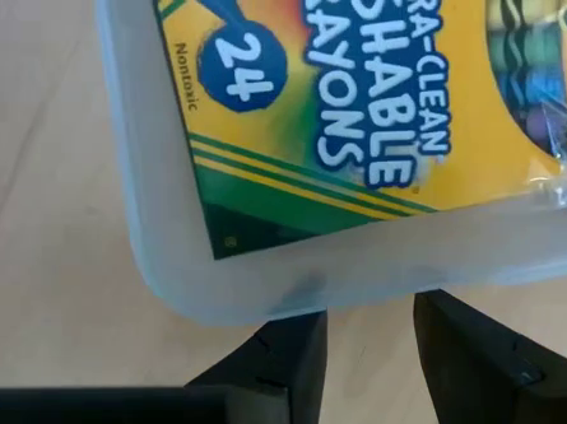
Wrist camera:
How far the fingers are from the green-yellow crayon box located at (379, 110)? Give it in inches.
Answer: 2.2 in.
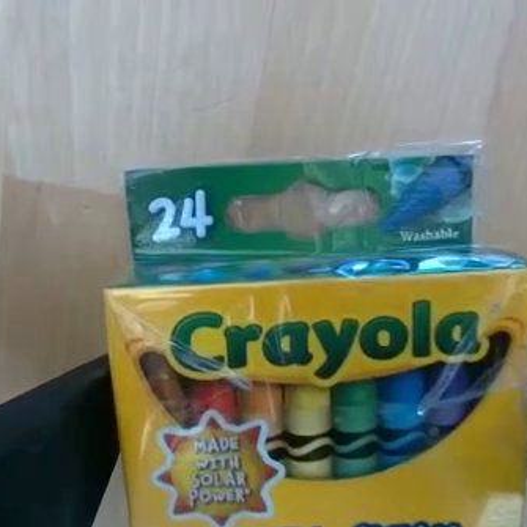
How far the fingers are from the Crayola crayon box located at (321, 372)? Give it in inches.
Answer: 1.2 in.
